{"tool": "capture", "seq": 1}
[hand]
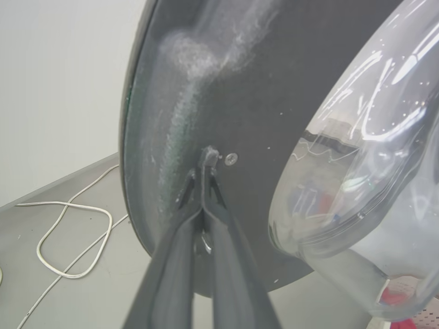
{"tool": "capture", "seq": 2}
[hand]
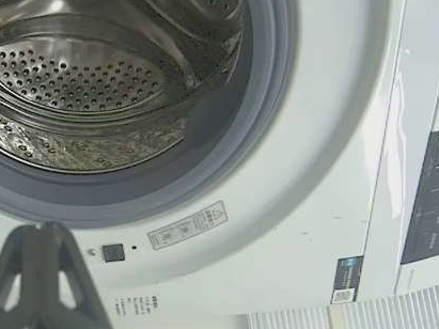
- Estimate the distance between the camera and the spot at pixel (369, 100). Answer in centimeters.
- 48.1 centimeters
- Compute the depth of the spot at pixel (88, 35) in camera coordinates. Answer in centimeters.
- 82.0 centimeters
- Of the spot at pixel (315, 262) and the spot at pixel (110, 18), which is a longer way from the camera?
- the spot at pixel (110, 18)
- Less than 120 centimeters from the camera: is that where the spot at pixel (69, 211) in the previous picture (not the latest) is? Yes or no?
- yes
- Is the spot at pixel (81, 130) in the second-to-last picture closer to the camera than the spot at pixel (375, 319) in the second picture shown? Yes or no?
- yes
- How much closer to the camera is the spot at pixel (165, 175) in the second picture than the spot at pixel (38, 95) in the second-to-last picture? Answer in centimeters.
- 10.2 centimeters
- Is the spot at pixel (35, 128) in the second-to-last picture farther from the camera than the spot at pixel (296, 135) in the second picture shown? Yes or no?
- yes
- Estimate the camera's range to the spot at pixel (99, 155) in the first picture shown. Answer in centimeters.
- 87.4 centimeters
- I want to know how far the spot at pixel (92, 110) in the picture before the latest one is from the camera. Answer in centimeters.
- 77.2 centimeters
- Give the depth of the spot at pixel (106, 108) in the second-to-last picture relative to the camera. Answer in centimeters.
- 80.6 centimeters
